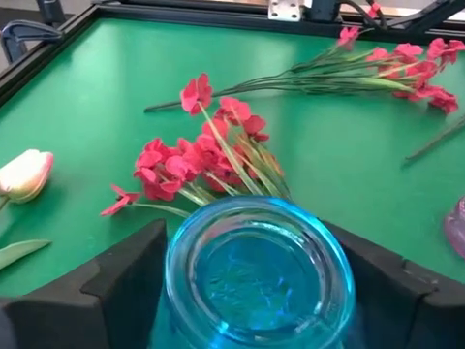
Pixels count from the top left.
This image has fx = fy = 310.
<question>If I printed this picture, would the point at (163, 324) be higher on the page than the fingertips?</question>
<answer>No.</answer>
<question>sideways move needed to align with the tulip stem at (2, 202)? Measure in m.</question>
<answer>Roughly 0.164 m to the left for the tulip stem at (2, 202).</answer>
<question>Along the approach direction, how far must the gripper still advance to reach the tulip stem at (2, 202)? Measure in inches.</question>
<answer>Estimated 4.4 in.</answer>
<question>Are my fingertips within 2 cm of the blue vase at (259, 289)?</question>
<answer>no</answer>
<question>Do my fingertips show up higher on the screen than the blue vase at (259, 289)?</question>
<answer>Yes.</answer>
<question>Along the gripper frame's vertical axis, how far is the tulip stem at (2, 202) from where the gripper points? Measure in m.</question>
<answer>The TCP, moving up or down in the end effector's frame to center on the tulip stem at (2, 202), needs to go 0.040 m down.</answer>
